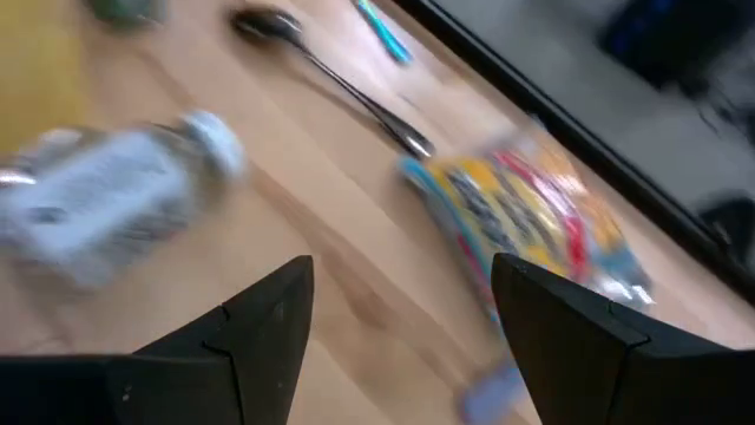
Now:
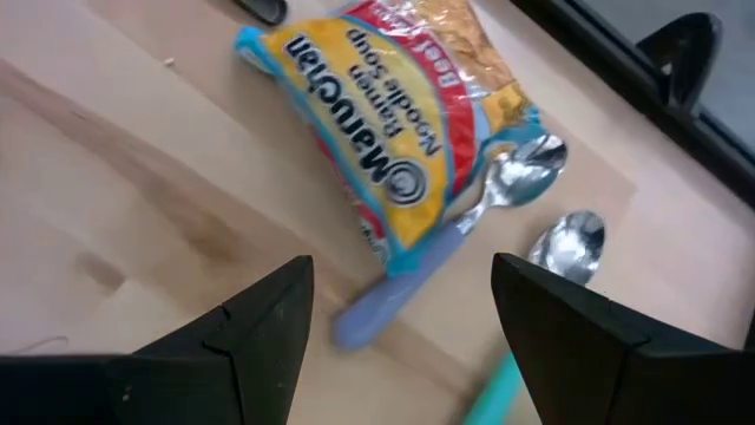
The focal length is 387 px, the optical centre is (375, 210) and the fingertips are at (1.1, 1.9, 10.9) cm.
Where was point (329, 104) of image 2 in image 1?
[479, 217]
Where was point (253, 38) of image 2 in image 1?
[417, 166]
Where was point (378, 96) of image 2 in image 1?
[517, 218]
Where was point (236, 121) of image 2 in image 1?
[395, 223]
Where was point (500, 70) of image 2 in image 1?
[603, 213]
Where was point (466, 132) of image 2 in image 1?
[583, 254]
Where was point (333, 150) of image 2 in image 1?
[474, 248]
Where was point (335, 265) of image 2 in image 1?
[462, 348]
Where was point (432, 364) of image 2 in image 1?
out of view
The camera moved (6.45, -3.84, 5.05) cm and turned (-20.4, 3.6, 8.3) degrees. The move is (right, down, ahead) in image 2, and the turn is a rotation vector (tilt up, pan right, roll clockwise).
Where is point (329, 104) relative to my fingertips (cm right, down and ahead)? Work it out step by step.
Match in image 1: (479, 217)
Lens distortion: small
Without the rotation = (479, 217) rotated by (20.4, -3.6, -8.3) degrees = (449, 61)
Parallax in x = 449 - 329 = 120 px
Pixels from centre = 449 - 375 = 74 px
Depth = (focal length × move right - pixels from centre × move ahead) / parallax = (387 × 6.45 - 74 × 5.05) / 120 = (2496.15 - 373.7) / 120 = 2122.45 / 120 = 17.7 cm
Right of the camera = (x - centre x) × depth / focal length = (329 - 375) × 17.7 / 387 = -2.1 cm
Down from the camera = (y - centre y) × depth / focal length = (104 - 210) × 17.7 / 387 = -4.8 cm
From the fingertips = (right, down, depth) - fingertips = (-2.1, -4.8, 17.7) - (1.1, 1.9, 10.9) = (-3.2, -6.7, 6.8) cm
Would the fingertips close on that exact spot? no
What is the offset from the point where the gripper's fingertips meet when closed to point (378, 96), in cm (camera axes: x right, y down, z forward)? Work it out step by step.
Match in image 1: (517, 218)
Lens distortion: small
Without the rotation = (517, 218) rotated by (20.4, -3.6, -8.3) degrees = (488, 56)
Parallax in x = 488 - 378 = 110 px
Pixels from centre = 488 - 375 = 113 px
Depth = (focal length × move right - pixels from centre × move ahead) / parallax = (387 × 6.45 - 113 × 5.05) / 110 = (2496.15 - 570.65) / 110 = 1925.5 / 110 = 17.5 cm
Right of the camera = (x - centre x) × depth / focal length = (378 - 375) × 17.5 / 387 = 0.1 cm
Down from the camera = (y - centre y) × depth / focal length = (96 - 210) × 17.5 / 387 = -5.2 cm
From the fingertips = (right, down, depth) - fingertips = (0.1, -5.2, 17.5) - (1.1, 1.9, 10.9) = (-1.0, -7.1, 6.6) cm
Would the fingertips close on that exact spot? no
